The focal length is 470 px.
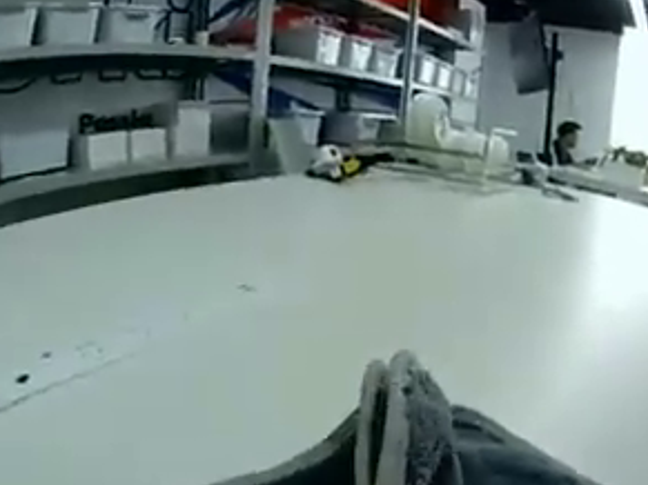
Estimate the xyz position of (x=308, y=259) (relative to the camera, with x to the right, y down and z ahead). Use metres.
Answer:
(-0.018, 0.019, 0.549)

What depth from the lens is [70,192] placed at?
2.303m

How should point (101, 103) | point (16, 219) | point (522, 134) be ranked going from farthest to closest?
point (522, 134) → point (101, 103) → point (16, 219)

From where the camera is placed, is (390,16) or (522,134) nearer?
(390,16)

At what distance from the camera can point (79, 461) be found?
0.206 metres

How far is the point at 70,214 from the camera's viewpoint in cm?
81.1

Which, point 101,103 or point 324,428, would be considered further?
point 101,103

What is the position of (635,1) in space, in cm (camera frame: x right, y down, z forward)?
(298.6, -265.4, 356.2)

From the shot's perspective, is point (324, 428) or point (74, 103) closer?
point (324, 428)

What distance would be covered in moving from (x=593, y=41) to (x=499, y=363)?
6.668 metres

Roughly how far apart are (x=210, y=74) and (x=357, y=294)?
281.7 centimetres

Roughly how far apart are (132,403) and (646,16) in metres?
5.983

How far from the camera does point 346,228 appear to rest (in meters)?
0.709

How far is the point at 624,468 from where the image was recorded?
203 mm

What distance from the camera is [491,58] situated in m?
5.439

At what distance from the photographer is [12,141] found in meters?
1.784

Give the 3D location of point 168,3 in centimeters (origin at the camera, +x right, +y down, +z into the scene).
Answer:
(-98.4, -152.3, 256.6)

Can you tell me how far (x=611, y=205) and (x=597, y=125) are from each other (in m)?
4.996

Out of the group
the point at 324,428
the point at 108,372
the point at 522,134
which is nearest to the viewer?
the point at 324,428

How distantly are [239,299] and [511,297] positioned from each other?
27.3 cm

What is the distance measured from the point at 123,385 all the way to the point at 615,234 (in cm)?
97.2

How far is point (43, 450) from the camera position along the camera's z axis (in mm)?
210

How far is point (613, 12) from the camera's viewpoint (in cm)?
476.6
